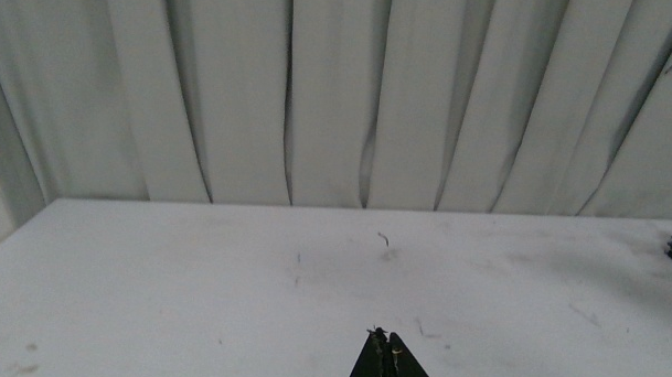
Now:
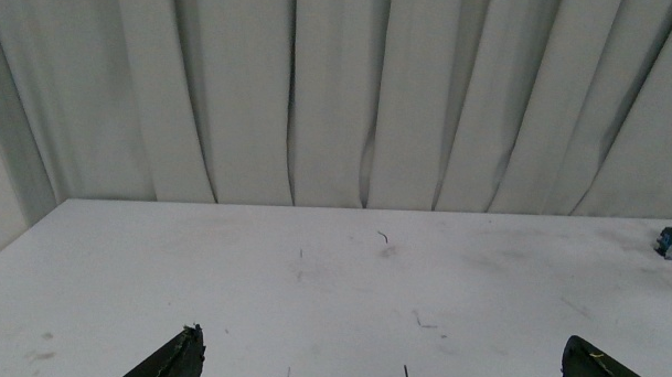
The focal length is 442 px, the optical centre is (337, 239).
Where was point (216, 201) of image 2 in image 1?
[211, 201]
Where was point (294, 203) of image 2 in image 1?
[291, 203]
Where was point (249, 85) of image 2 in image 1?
[244, 81]
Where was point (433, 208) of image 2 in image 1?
[435, 209]
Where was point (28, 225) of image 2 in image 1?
[14, 226]
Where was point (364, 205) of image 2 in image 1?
[364, 205]
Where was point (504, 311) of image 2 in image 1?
[511, 319]
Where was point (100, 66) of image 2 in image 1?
[88, 61]
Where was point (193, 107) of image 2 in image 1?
[186, 104]
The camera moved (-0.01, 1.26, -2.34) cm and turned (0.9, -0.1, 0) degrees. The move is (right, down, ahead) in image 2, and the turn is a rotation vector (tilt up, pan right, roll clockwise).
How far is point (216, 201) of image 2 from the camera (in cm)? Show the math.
Match in image 1: (211, 201)
Lens distortion: small
With the camera's turn undone = (211, 201) rotated by (-0.9, 0.1, 0) degrees = (212, 208)
Parallax in y = 208 − 201 = 7 px, too small to triangulate
Depth by eye ≈ 70.9 cm
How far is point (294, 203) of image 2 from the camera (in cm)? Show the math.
Match in image 1: (291, 203)
Lens distortion: small
With the camera's turn undone = (291, 203) rotated by (-0.9, 0.1, 0) degrees = (292, 210)
Parallax in y = 210 − 203 = 7 px, too small to triangulate
Depth by eye ≈ 70.4 cm
